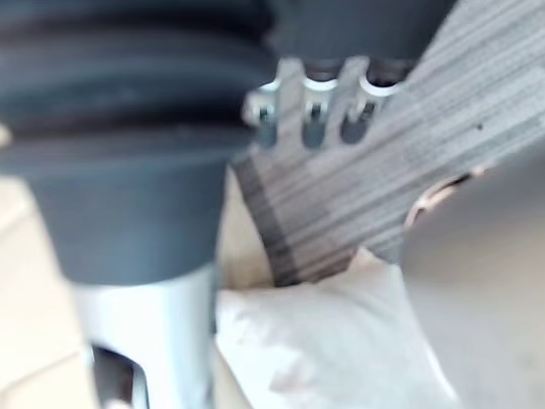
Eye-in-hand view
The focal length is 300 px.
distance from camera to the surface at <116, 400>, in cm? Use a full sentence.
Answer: The image puts the surface at <116, 400> at a depth of 6.9 centimeters.
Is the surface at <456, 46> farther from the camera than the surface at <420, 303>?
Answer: yes
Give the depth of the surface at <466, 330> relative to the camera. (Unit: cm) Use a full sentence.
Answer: The surface at <466, 330> appears at a camera distance of 8.1 centimeters.
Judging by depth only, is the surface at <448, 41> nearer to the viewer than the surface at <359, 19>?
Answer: no
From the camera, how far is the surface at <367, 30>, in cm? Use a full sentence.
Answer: The surface at <367, 30> has a depth from the camera of 8.0 centimeters.
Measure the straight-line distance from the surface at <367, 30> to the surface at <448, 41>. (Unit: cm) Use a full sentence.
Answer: In the real scene, the surface at <367, 30> and the surface at <448, 41> are separated by 62.0 centimeters, point to point.
